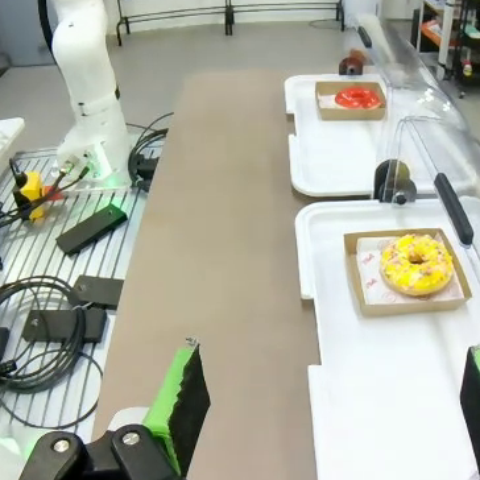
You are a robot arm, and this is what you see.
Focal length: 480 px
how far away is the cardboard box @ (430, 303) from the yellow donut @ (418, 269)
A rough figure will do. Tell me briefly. Best guess: 2 inches.
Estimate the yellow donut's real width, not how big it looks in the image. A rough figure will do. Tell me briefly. 4 inches, roughly.
